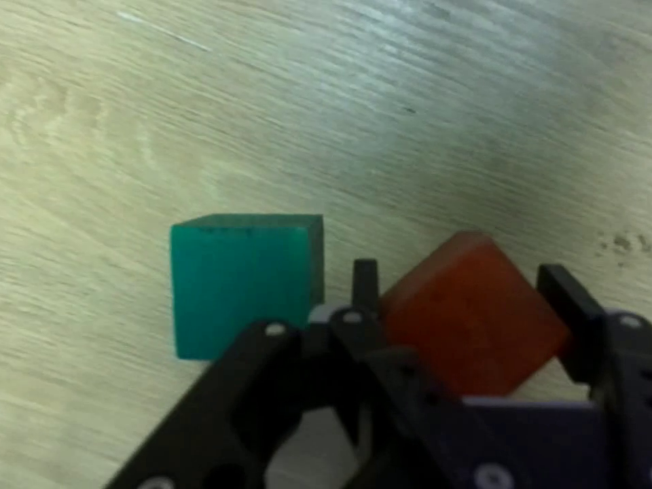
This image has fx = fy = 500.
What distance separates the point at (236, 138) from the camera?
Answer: 0.22m
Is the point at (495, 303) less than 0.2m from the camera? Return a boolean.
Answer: True
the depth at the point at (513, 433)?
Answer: 0.09m
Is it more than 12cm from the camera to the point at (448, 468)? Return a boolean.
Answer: False
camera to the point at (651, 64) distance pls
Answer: 0.20m
